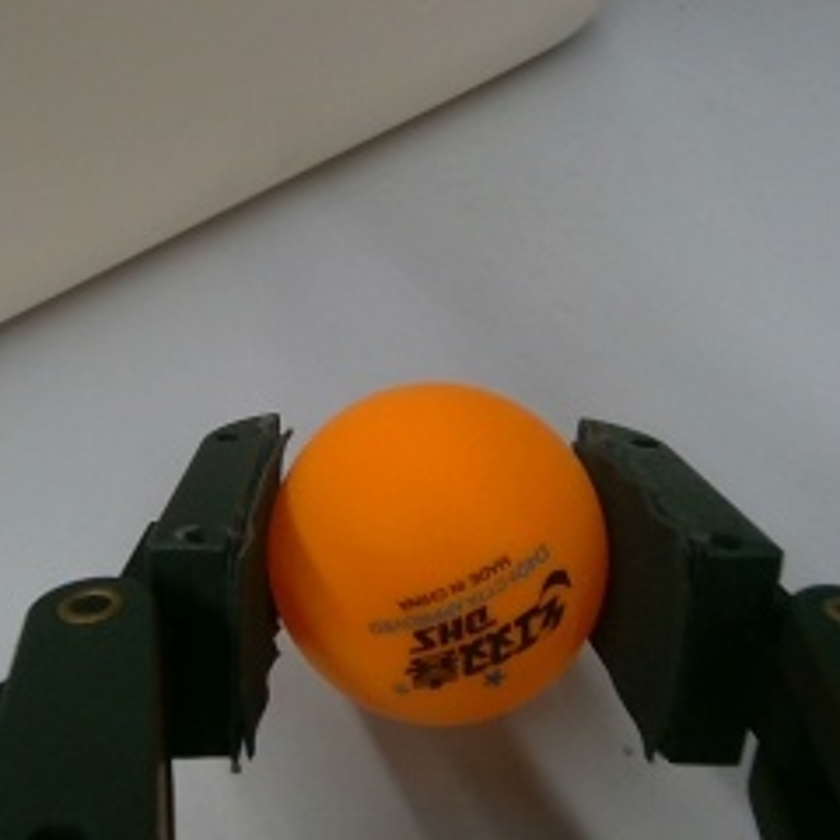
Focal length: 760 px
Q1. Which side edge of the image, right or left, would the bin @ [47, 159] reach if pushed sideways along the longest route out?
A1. right

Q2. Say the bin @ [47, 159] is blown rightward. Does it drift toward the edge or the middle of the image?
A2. the middle

